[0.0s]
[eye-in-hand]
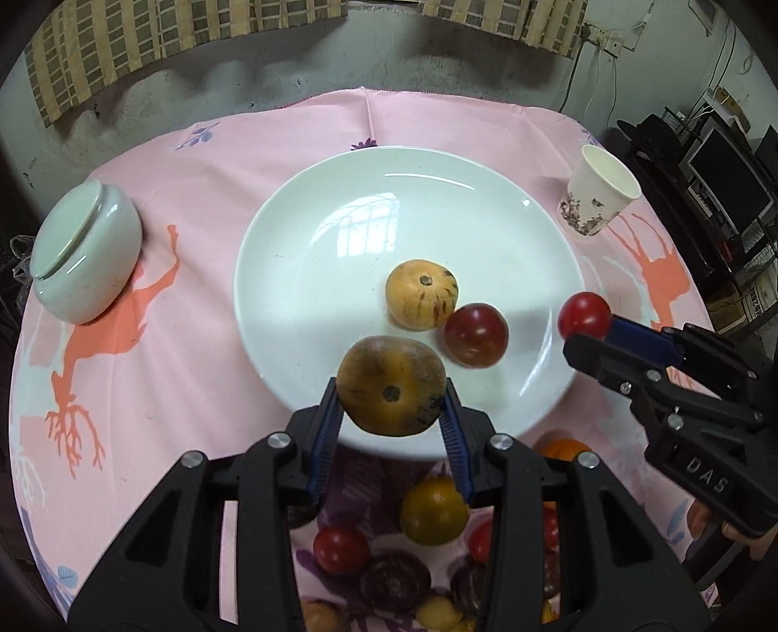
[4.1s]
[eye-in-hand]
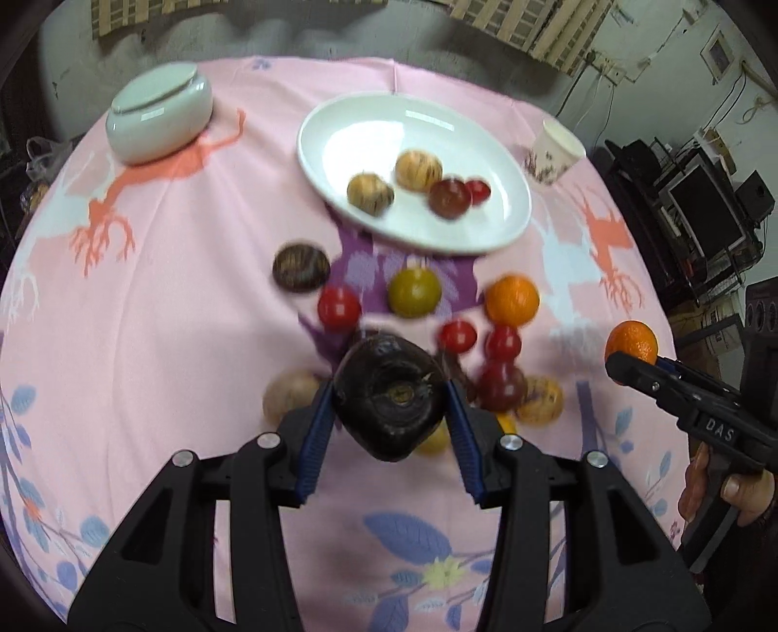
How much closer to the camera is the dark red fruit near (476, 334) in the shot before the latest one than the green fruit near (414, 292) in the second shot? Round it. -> 4 cm
